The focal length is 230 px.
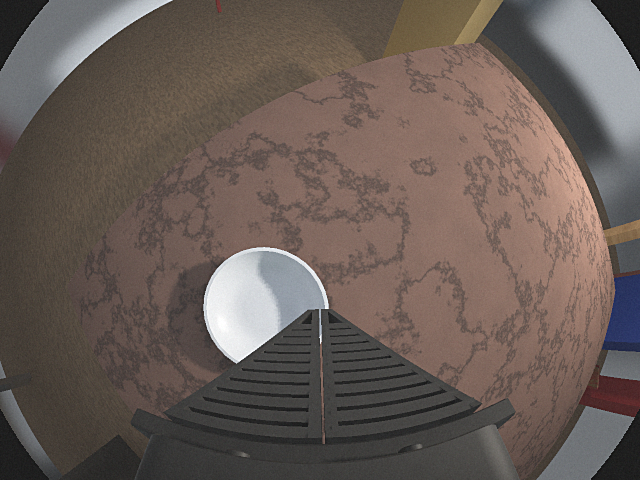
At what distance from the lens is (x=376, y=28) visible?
1.390 meters

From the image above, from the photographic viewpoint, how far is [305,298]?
0.194m

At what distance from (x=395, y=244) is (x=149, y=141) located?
4.868ft

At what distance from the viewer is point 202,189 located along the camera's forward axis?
210mm

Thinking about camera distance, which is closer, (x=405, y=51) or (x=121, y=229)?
(x=121, y=229)

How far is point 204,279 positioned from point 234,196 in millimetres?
87

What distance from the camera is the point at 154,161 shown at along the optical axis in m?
0.978

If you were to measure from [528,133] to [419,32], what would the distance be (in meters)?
0.992

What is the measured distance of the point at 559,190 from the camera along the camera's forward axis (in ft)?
0.911

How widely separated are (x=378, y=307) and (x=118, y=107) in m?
2.137

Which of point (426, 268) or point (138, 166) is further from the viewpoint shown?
point (138, 166)

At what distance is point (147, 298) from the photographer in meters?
0.184

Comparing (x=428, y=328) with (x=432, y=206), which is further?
(x=432, y=206)

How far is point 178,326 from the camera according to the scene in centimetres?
18.3

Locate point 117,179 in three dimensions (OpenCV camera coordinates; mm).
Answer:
(-1228, -367, 937)

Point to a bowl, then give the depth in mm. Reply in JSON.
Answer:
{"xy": [258, 298], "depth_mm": 193}

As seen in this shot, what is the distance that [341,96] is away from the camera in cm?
24.8

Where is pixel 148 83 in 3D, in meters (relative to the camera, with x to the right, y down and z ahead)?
(-1.340, -1.223, 1.085)
